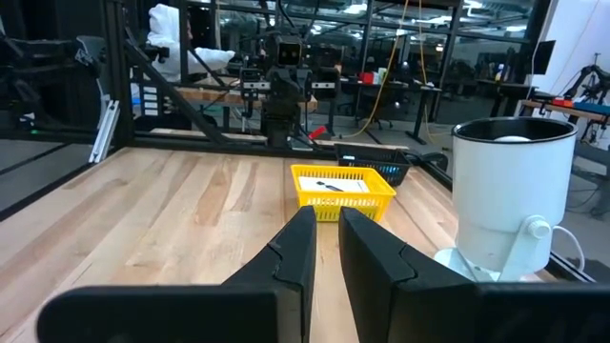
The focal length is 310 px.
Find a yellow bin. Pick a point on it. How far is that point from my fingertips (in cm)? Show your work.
Where the fingertips would meet: at (333, 222), depth ≈ 10.9 cm
Yellow bin: at (372, 201), depth ≈ 46.9 cm
Forward = object depth − fingertip depth = 46.9 − 10.9 = 36.0 cm
Right of the fingertips ≈ 9.4 cm
Down from the fingertips ≈ 3.0 cm
Distance = √(forward² + right² + down²) = √(36.0² + 9.4² + 3.0²) = 37.3 cm
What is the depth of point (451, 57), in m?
4.224
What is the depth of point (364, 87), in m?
4.084
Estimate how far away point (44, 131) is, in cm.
71.9
